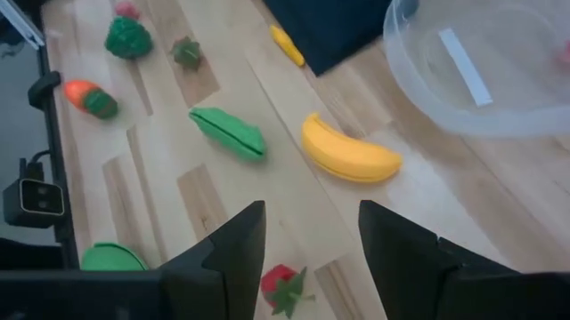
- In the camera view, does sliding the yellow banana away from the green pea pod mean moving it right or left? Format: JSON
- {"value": "right"}
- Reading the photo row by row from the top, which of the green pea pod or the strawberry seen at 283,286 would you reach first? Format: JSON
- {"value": "the green pea pod"}
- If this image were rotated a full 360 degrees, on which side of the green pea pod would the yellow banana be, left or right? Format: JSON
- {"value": "right"}
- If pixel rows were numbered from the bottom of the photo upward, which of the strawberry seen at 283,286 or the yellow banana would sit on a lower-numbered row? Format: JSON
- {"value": "the strawberry"}
